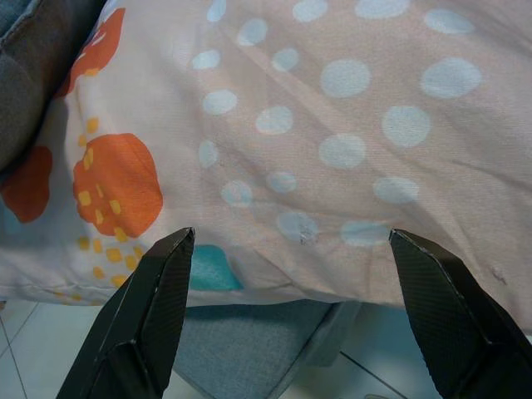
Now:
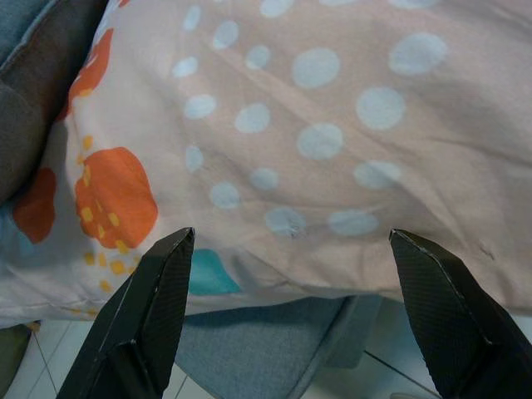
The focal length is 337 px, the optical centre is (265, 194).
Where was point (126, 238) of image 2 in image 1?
[127, 227]
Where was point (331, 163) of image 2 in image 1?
[351, 174]
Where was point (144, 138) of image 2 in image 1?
[155, 127]
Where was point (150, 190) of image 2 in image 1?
[156, 181]
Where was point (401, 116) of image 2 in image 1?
[427, 137]
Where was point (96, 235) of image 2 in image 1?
[93, 220]
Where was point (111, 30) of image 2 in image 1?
[123, 10]
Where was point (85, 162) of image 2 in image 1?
[87, 145]
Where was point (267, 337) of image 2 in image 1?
[253, 333]
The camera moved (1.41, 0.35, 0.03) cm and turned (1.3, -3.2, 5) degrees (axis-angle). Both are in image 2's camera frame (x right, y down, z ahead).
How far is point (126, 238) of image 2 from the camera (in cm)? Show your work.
In image 1: (127, 227)
Lens distortion: small
With the camera's turn undone = (127, 227) rotated by (-1.3, 3.2, -5) degrees = (152, 245)
Shift in x = 152 - 126 = 26 px
Pixels from centre = 152 - 265 = -113 px
Depth = (focal length * move right - pixels from centre * move ahead) / shift = (337 * 1.41 - (-113) * 0.03) / 26 = (475.17 - (-3.39)) / 26 = 478.56 / 26 = 18.4 cm
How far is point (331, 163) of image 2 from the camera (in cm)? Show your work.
In image 1: (351, 174)
Lens distortion: small
With the camera's turn undone = (351, 174) rotated by (-1.3, 3.2, -5) degrees = (369, 173)
Shift in x = 369 - 331 = 38 px
Pixels from centre = 369 - 265 = 104 px
Depth = (focal length * move right - pixels from centre * move ahead) / shift = (337 * 1.41 - 104 * 0.03) / 38 = (475.17 - 3.12) / 38 = 472.05 / 38 = 12.4 cm
